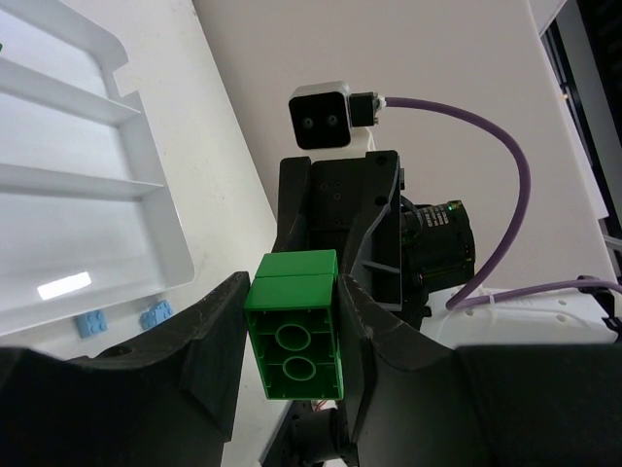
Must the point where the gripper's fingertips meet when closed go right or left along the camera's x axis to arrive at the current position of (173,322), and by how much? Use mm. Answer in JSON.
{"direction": "left", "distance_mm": 28}

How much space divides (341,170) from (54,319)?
0.717 ft

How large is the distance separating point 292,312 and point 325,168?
0.477ft

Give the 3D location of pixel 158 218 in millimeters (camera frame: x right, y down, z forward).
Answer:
(-156, -21, 384)

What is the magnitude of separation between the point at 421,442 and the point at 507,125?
728mm

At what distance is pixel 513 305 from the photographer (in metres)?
0.352

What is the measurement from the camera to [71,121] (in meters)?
0.335

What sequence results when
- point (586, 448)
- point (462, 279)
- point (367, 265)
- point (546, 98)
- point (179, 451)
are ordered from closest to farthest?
point (586, 448), point (179, 451), point (367, 265), point (462, 279), point (546, 98)

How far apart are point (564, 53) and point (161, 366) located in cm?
399.5

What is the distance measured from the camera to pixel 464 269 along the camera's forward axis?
31.9 centimetres

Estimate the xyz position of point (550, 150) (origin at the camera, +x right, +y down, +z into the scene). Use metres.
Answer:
(0.411, -0.153, 0.651)

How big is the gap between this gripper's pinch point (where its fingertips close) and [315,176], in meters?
0.128

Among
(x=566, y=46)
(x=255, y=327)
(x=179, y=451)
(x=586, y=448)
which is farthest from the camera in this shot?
(x=566, y=46)

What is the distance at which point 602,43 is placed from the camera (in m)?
3.017

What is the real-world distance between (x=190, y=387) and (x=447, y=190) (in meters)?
0.695

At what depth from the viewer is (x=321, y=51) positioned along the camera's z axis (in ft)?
2.331

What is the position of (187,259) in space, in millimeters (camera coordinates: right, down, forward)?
(-125, 20, 377)

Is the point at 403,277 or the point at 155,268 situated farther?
the point at 155,268

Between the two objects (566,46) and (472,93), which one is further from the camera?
(566,46)

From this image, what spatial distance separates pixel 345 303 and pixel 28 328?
229 millimetres

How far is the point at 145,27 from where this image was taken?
0.516 m

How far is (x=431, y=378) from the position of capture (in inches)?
1.70

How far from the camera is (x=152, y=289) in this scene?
0.362 meters

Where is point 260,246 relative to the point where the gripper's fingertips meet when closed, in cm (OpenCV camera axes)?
(-8.1, -0.3, 48.8)

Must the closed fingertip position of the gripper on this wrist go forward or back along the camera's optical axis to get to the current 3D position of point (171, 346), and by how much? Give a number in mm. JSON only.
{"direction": "back", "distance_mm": 72}

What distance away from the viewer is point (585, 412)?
0.031m

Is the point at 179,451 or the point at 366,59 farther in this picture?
the point at 366,59
